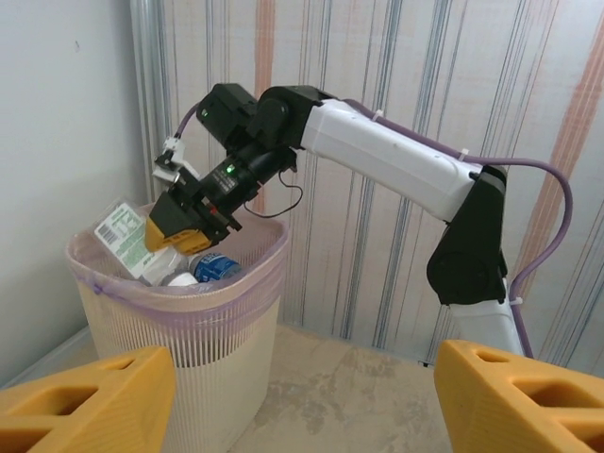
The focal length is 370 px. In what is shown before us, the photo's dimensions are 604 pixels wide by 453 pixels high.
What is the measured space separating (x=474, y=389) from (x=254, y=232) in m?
0.506

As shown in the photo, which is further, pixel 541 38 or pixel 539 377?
pixel 541 38

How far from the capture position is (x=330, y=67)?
647 millimetres

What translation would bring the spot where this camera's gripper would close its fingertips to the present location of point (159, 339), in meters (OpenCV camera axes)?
(-0.148, 0.088, 0.296)

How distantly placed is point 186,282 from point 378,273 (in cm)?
43.8

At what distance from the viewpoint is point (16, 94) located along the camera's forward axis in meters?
0.592

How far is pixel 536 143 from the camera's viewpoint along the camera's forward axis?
1.901ft

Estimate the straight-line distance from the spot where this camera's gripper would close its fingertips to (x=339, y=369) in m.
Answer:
0.645

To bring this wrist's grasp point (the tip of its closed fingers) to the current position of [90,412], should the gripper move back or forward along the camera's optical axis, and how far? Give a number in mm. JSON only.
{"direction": "back", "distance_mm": 32}

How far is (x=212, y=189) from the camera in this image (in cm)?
40.8

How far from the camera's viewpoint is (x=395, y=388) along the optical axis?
657mm

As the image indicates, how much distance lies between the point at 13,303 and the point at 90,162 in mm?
299

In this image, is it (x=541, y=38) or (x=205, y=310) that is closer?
(x=205, y=310)

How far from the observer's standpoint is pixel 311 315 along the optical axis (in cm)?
84.8

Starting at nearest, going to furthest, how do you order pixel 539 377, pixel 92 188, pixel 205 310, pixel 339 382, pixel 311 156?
pixel 539 377
pixel 205 310
pixel 339 382
pixel 311 156
pixel 92 188

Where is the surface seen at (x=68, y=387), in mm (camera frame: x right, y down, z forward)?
(-45, 32, 71)

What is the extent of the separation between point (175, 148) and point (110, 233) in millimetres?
133

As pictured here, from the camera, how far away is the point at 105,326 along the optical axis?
42.3cm

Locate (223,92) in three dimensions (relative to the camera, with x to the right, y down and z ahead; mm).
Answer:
(-89, -155, 433)

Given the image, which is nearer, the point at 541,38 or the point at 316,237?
the point at 541,38

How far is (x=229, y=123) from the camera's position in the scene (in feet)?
1.424

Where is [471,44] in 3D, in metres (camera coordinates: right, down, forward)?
(0.268, -0.277, 0.564)

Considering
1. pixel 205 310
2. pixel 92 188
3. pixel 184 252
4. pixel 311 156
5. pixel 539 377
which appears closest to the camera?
pixel 539 377

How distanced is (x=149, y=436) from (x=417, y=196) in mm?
324

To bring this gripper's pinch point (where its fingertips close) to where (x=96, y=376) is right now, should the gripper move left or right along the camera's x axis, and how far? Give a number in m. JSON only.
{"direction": "left", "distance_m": 0.042}

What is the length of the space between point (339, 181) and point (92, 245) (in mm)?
434

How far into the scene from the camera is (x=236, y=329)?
439 mm
